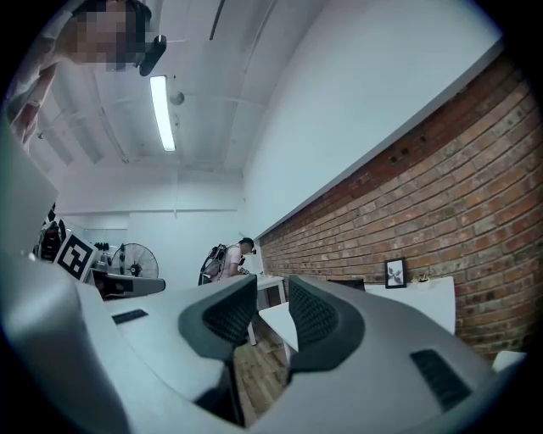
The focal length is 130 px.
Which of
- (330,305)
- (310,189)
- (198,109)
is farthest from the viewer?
(198,109)

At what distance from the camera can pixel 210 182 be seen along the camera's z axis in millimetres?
2653

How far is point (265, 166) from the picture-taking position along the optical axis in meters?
1.713

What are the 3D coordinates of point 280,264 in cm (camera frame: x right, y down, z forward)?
(9.9, 68.9, 167.6)

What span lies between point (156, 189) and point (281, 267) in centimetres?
290.9

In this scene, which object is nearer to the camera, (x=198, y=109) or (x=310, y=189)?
(x=310, y=189)

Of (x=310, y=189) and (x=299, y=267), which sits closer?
(x=310, y=189)

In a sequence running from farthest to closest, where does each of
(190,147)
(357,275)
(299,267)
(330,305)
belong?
(190,147) → (299,267) → (357,275) → (330,305)

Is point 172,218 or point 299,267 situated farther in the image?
point 172,218

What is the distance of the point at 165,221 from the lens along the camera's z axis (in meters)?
2.030

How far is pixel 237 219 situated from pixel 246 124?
181.4cm

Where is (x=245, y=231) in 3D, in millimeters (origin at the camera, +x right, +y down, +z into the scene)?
(-563, 351, 2558)

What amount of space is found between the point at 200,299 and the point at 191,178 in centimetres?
314.9

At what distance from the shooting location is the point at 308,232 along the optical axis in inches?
45.79

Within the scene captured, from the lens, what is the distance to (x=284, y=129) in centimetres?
120.7

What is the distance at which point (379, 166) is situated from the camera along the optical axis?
0.567 meters

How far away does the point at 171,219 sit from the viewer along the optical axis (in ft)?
6.852

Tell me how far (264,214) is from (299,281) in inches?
66.24

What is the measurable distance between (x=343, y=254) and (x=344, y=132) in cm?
79.2

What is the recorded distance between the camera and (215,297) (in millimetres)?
66

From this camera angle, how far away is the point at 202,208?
2392 mm

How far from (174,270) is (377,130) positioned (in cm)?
298.5

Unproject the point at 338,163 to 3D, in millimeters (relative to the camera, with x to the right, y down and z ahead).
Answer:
(386, -307, 681)
